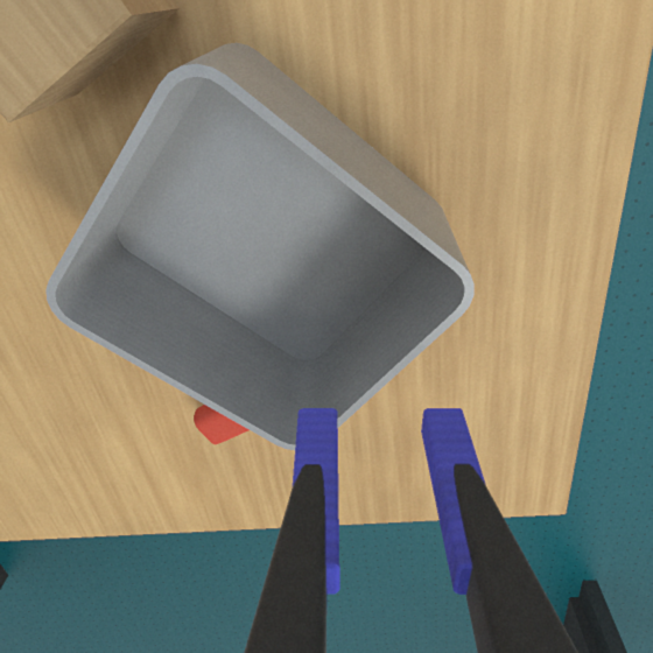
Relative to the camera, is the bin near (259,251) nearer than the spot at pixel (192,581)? Yes
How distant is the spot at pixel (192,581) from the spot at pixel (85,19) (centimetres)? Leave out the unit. 217.3
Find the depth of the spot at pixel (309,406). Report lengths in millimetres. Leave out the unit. 274
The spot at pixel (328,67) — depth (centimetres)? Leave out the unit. 22.9
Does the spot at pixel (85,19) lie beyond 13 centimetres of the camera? Yes
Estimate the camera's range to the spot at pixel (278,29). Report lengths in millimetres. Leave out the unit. 222
